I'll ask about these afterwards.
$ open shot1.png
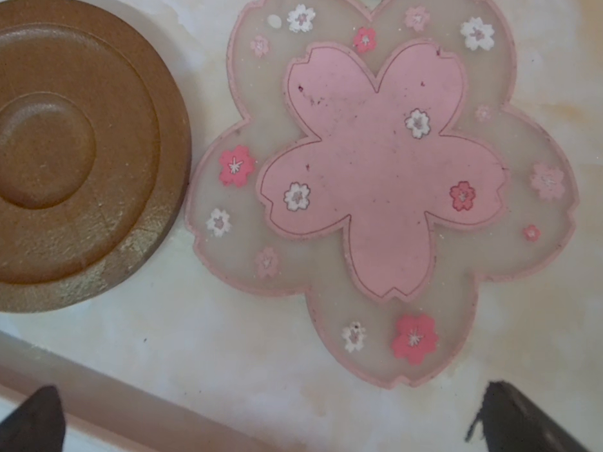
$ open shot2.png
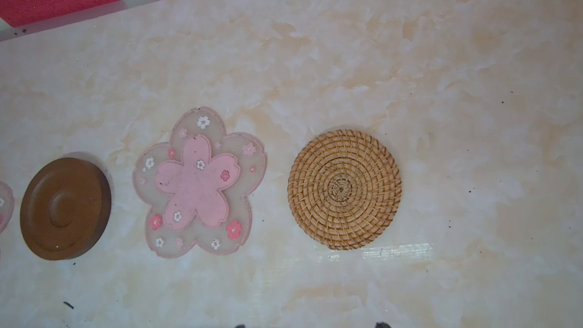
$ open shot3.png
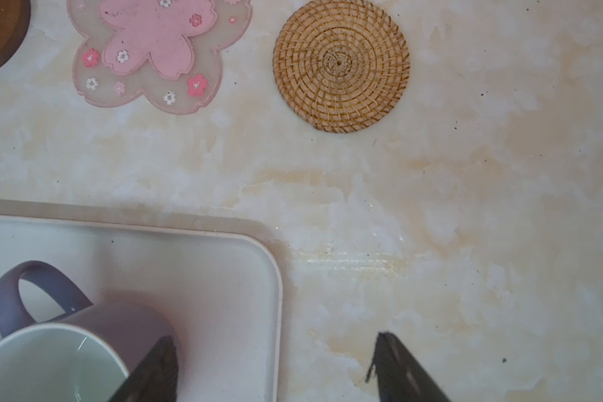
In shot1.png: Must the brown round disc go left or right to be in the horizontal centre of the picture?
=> right
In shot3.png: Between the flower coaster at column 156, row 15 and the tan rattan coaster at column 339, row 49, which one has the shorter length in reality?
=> tan rattan coaster
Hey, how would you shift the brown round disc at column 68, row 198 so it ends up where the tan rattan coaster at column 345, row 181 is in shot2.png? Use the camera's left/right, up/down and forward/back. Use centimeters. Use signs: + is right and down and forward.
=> (31.1, -1.6, -4.3)
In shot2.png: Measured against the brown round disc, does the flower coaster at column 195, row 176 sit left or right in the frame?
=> right
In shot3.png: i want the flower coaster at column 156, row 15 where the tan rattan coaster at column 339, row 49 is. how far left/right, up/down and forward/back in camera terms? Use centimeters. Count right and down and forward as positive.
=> (15.1, 3.0, -1.1)
